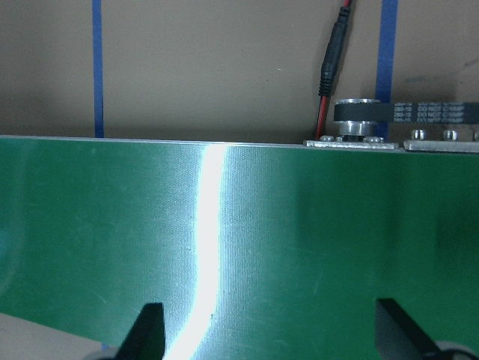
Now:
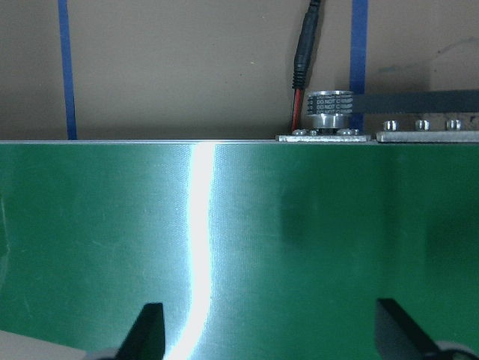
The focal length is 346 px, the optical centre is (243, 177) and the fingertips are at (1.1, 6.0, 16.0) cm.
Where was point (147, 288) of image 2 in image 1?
[151, 284]
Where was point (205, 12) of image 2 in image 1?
[236, 19]
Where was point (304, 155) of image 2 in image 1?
[330, 160]
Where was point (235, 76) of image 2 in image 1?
[261, 82]
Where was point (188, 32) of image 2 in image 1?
[218, 38]
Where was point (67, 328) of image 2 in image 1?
[71, 318]
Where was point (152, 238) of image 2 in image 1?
[158, 235]
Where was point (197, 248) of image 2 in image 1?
[205, 246]
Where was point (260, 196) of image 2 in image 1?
[273, 198]
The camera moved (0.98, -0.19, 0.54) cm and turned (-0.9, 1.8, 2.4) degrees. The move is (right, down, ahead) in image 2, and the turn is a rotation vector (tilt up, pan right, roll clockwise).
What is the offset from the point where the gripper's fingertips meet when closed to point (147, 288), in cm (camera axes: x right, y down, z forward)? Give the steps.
Match in image 1: (151, 284)
Lens distortion: small
With the camera's turn undone = (151, 284) rotated by (0.9, -1.8, -2.4) degrees = (144, 283)
Parallax in y = 283 − 288 = -5 px, too small to triangulate
Depth by eye ≈ 22.7 cm
Right of the camera = (x − centre x) × depth / focal length = (147 − 243) × 22.7 / 346 = -6.3 cm
Down from the camera = (y − centre y) × depth / focal length = (288 − 177) × 22.7 / 346 = 7.3 cm
From the fingertips = (right, down, depth) − fingertips = (-6.3, 7.3, 22.7) − (1.1, 6.0, 16.0) = (-7.4, 1.3, 6.7) cm
If I closed now, would that point be between the fingertips? no
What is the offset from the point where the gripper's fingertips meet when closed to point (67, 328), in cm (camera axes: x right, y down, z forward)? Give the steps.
Match in image 1: (71, 318)
Lens distortion: small
With the camera's turn undone = (71, 318) rotated by (0.9, -1.8, -2.4) degrees = (64, 321)
Parallax in y = 321 − 328 = -7 px, too small to triangulate
Depth by eye ≈ 25.2 cm
Right of the camera = (x − centre x) × depth / focal length = (67 − 243) × 25.2 / 346 = -12.8 cm
Down from the camera = (y − centre y) × depth / focal length = (328 − 177) × 25.2 / 346 = 11.0 cm
From the fingertips = (right, down, depth) − fingertips = (-12.8, 11.0, 25.2) − (1.1, 6.0, 16.0) = (-13.9, 5.0, 9.2) cm
If I closed now, would that point be between the fingertips? no
